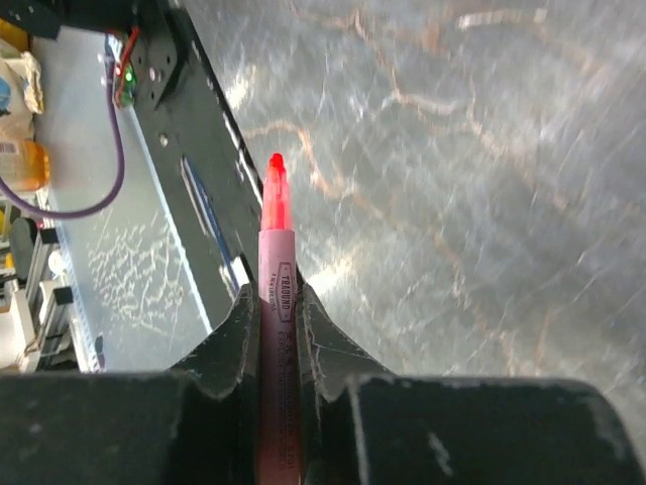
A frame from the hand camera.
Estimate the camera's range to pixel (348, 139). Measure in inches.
About 9 in.

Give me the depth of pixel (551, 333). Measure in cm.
Somewhere near 17 cm.

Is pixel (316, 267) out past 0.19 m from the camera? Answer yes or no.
Yes.

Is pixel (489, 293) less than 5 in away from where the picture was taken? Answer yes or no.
No.

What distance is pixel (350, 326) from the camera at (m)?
Somewhere near 0.24 m.

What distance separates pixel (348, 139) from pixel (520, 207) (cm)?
The distance is about 9 cm.

